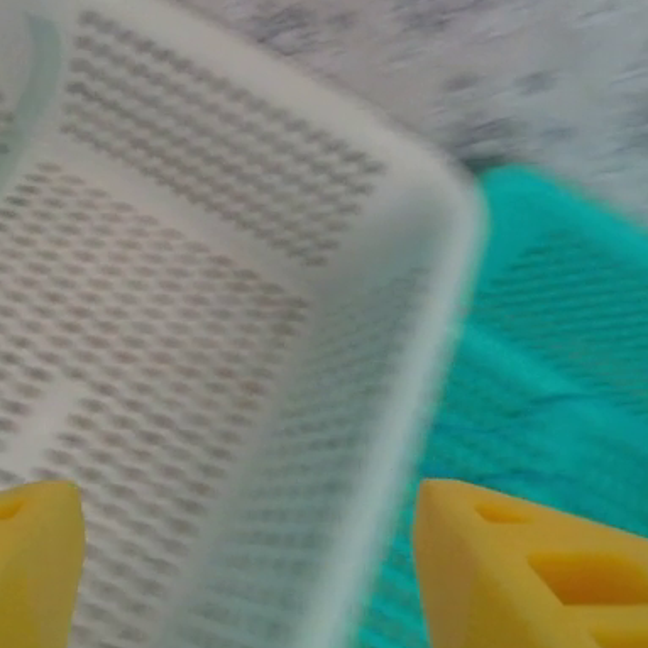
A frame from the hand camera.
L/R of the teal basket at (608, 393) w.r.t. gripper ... Right
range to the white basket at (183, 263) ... 37.0 cm
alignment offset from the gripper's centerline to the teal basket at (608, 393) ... Right: 21.3 cm, down: 16.1 cm
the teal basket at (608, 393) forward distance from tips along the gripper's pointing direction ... 25.1 cm
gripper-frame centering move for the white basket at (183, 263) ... Left: 3.5 cm, down: 8.5 cm
